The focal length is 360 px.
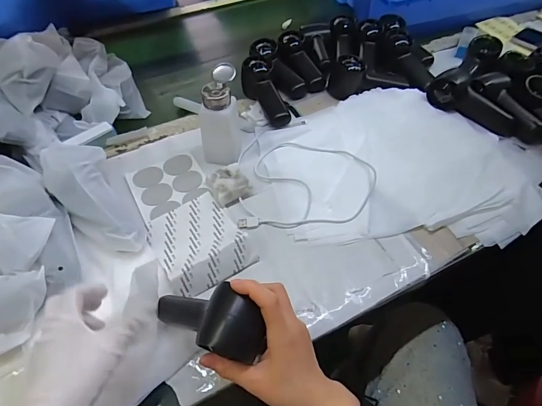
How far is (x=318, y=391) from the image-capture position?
32.4cm

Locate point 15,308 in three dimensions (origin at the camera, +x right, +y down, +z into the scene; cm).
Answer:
(-28.9, 11.9, 40.7)

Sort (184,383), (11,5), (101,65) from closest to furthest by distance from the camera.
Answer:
(184,383) < (101,65) < (11,5)

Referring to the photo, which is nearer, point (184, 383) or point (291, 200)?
point (184, 383)

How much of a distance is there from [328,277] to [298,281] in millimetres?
41

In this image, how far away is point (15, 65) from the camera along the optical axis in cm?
53.3

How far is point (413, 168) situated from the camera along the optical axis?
0.565 meters

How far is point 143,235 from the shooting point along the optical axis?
1.612ft

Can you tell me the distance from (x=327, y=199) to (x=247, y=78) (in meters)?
0.304

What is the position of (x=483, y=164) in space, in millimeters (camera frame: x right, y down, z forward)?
(332, -60, 562)

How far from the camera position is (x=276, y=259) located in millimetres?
480

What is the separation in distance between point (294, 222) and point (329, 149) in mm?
162

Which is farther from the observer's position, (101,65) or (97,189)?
(101,65)

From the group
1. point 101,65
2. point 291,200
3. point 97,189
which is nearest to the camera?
point 97,189

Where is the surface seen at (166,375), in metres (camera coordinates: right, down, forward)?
(-0.115, 0.190, 0.396)

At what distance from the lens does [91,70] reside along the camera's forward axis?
0.665 metres

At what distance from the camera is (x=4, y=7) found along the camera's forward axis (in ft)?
2.752

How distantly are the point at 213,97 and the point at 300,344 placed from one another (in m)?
0.351

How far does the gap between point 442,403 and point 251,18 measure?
1.376m

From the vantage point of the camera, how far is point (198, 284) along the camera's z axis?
449mm

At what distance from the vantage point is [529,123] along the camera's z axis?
2.051ft

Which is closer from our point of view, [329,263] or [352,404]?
[352,404]

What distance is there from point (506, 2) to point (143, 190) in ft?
3.457
